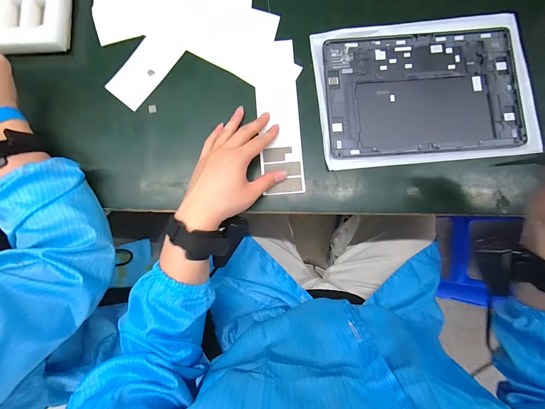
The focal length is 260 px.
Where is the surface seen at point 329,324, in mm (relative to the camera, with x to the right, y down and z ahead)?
(67, 142, 312)

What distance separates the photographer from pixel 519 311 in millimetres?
289

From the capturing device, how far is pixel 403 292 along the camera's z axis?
46.2 cm

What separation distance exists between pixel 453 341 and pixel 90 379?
119.5 centimetres

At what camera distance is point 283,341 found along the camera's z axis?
12.91 inches

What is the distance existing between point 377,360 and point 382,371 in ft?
0.035

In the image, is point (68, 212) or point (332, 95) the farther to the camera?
point (332, 95)

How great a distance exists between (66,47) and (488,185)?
61.5 centimetres

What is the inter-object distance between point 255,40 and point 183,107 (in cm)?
14.4

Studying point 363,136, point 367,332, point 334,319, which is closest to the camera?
point 367,332

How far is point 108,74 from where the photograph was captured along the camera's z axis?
0.385 meters

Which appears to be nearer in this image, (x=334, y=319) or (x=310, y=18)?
(x=334, y=319)

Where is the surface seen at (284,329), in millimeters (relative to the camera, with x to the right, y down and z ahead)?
(16, 160, 338)

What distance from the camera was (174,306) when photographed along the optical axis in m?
0.299

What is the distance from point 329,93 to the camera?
36.7 centimetres

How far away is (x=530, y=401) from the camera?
28.4 cm

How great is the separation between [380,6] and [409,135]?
0.202 metres

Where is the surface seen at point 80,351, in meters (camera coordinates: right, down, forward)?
(-0.352, 0.268, 0.483)

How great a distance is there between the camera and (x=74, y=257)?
306 mm

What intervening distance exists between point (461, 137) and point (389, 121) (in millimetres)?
98

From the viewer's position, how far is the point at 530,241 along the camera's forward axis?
0.267 meters

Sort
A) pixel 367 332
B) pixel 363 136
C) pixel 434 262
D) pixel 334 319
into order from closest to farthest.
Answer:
pixel 367 332, pixel 334 319, pixel 363 136, pixel 434 262
